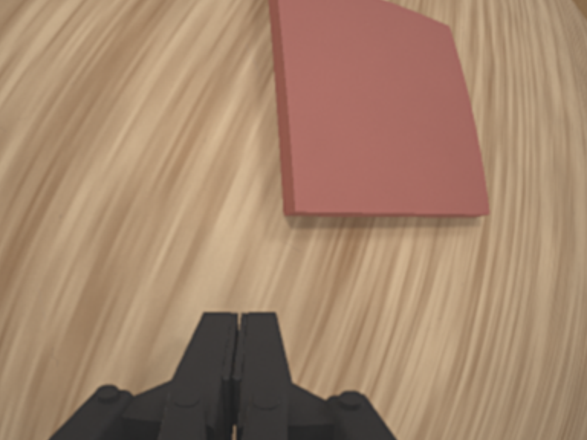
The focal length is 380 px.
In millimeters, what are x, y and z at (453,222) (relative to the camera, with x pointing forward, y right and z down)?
(167, 74, 1)

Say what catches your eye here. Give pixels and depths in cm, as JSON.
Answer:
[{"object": "tile", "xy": [369, 107], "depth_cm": 14.3}]

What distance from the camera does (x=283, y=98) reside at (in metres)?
0.130

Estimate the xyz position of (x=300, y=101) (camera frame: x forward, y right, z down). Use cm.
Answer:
(12.9, 0.3, -4.1)

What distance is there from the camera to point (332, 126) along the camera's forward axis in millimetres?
133

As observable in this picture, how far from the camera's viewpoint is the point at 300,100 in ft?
0.424

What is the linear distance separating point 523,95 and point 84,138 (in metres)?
0.260

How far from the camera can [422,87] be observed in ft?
0.521

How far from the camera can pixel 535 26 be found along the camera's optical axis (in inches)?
10.40

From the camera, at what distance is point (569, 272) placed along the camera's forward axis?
21.9 centimetres

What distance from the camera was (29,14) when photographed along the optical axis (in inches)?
3.92

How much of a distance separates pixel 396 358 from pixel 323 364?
34mm

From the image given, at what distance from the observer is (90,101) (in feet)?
0.352

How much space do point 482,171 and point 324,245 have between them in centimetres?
9.2
